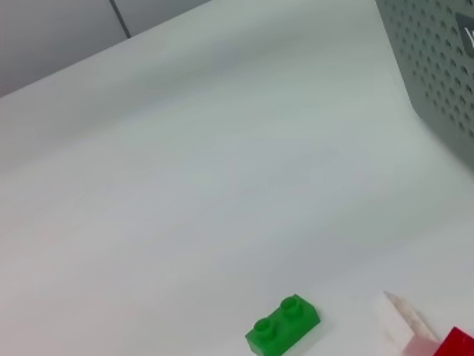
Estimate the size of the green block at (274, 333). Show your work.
Physical size ≈ 3.2 cm
Edge pixels: (253, 352), (309, 304)
Apparent size = sqrt((309 - 253)^2 + (352 - 304)^2) = 74 px
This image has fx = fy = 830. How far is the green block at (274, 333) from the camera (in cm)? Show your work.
Depth = focal length * physical size / apparent size = 830 * 3.2 / 74 = 35.9 cm
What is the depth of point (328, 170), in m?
0.486
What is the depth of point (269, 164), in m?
0.513
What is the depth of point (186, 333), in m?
0.408
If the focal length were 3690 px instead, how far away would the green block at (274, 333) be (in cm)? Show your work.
Depth = focal length * physical size / apparent size = 3690 * 3.2 / 74 = 159.6 cm
